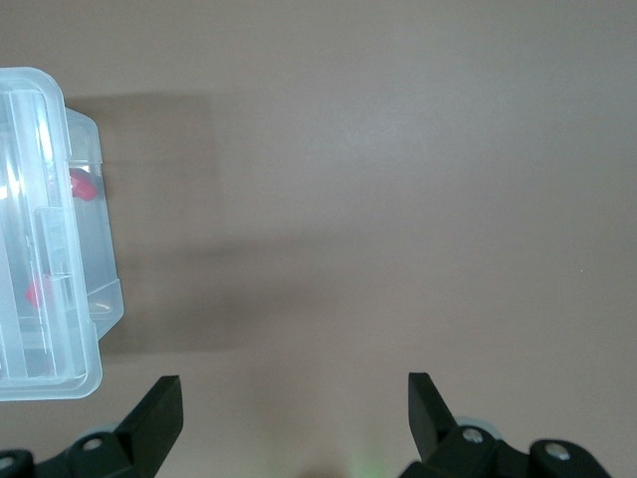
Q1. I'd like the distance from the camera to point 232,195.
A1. ~618 mm.

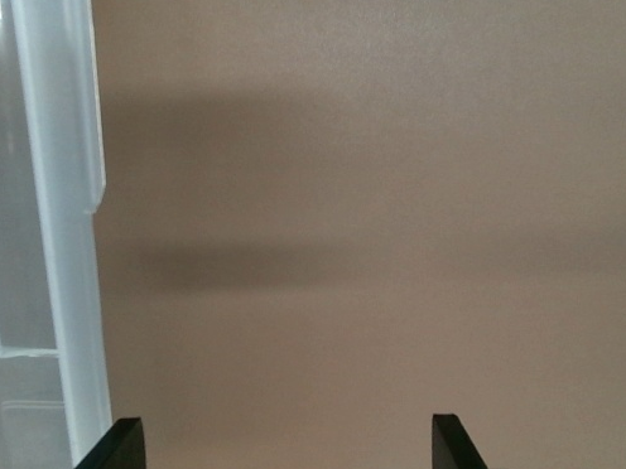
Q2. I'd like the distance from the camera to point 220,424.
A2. ~376 mm.

